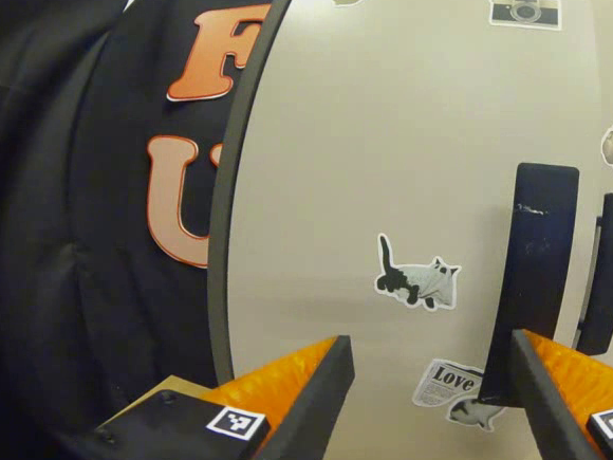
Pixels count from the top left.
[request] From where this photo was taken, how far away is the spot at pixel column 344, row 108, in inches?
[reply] 9.2 in
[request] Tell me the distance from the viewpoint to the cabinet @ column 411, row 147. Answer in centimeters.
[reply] 22.0 cm
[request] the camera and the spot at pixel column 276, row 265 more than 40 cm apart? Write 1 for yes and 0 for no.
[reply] 0
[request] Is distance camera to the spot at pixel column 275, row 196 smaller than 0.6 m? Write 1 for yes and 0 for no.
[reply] 1
